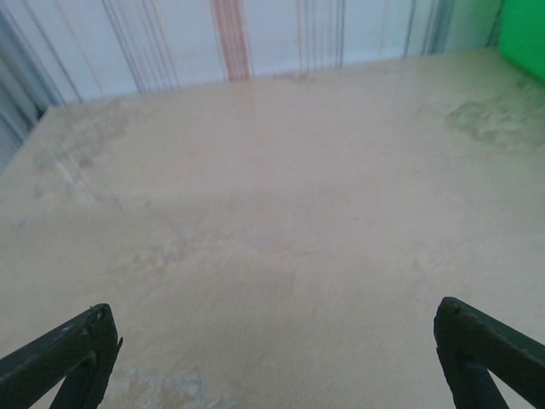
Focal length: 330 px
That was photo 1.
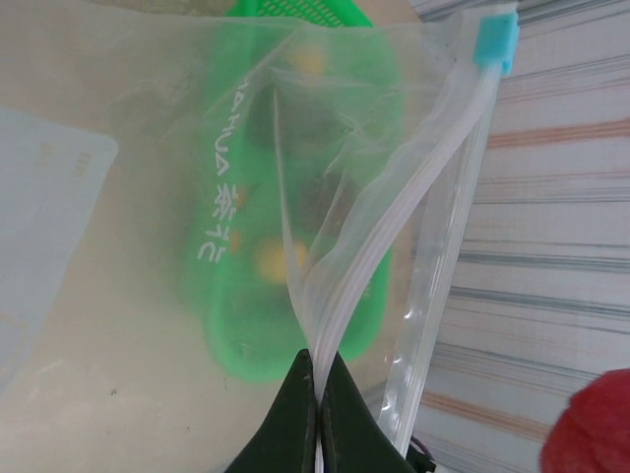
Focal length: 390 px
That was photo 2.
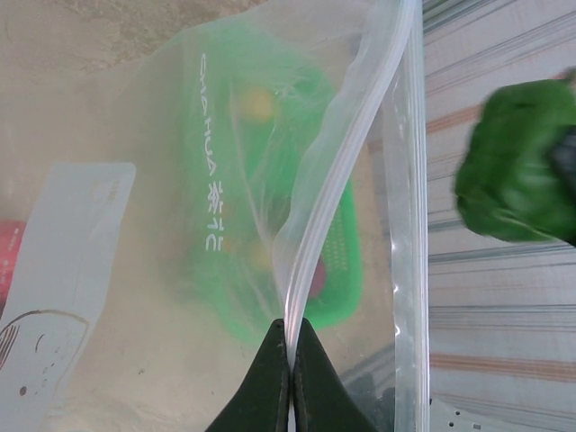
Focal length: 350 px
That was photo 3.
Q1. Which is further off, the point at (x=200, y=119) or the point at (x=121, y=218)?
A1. Looking at the point at (x=200, y=119) and the point at (x=121, y=218), the one further back is the point at (x=200, y=119).

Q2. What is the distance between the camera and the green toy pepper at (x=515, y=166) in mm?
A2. From the viewpoint of this photo, the green toy pepper at (x=515, y=166) is 158 millimeters away.

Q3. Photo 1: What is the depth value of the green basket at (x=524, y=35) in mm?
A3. The estimated depth of the green basket at (x=524, y=35) from the camera is 344 millimeters.

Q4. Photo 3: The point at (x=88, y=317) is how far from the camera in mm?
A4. The distance from the camera to the point at (x=88, y=317) is 334 millimeters.

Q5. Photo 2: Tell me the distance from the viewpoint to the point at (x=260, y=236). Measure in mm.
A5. The point at (x=260, y=236) lies at roughly 419 millimeters from the camera.

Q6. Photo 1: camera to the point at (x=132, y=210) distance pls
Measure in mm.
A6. Relative to the camera, the point at (x=132, y=210) sits at a depth of 281 millimeters.

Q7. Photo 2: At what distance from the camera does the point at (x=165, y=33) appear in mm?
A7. The estimated depth of the point at (x=165, y=33) from the camera is 342 millimeters.

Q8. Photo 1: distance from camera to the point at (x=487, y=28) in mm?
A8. Measured from the camera, the point at (x=487, y=28) is 425 millimeters away.

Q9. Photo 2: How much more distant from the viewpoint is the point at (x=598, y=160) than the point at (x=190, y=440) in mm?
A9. The offset in depth of the point at (x=598, y=160) relative to the point at (x=190, y=440) is 261 millimeters.

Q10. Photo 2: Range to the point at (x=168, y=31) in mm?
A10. Measured from the camera, the point at (x=168, y=31) is 344 millimeters away.

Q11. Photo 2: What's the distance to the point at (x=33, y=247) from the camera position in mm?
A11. The picture puts the point at (x=33, y=247) at a depth of 270 millimeters.

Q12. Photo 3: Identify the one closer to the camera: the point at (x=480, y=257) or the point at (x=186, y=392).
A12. Of the point at (x=480, y=257) and the point at (x=186, y=392), the shallower in depth is the point at (x=186, y=392).

